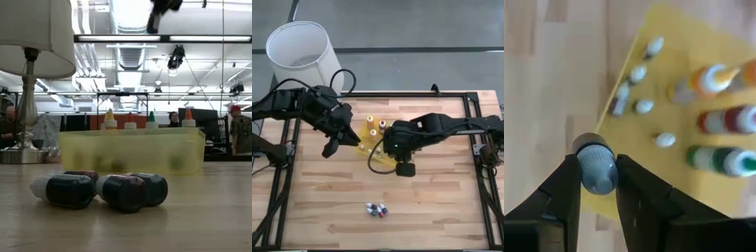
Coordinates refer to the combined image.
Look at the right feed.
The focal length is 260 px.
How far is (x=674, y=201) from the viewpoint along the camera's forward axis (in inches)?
2.86

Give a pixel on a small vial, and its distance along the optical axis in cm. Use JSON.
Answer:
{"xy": [595, 168], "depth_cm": 9.9}

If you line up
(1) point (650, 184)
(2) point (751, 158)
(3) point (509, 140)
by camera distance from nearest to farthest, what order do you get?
(1) point (650, 184) < (2) point (751, 158) < (3) point (509, 140)

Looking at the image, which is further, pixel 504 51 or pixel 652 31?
pixel 652 31

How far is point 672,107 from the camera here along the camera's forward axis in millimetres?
384

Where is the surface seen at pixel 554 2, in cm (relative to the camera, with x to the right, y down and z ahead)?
(-10.4, -17.1, 34.5)

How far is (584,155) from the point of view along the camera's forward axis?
10.6 cm

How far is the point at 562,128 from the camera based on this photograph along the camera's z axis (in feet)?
1.117

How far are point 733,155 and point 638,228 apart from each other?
23.9 cm

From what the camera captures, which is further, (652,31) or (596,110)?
(652,31)

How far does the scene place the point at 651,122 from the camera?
37.5cm

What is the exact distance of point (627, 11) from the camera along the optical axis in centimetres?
37.3

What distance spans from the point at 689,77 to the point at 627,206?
0.253 m

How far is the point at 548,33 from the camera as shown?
0.341 metres

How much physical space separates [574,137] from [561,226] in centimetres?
29.5

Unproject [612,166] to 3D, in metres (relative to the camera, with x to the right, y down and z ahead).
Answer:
(-0.007, 0.016, 0.102)

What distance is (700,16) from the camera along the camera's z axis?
1.322ft

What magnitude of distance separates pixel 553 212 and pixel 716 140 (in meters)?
0.366
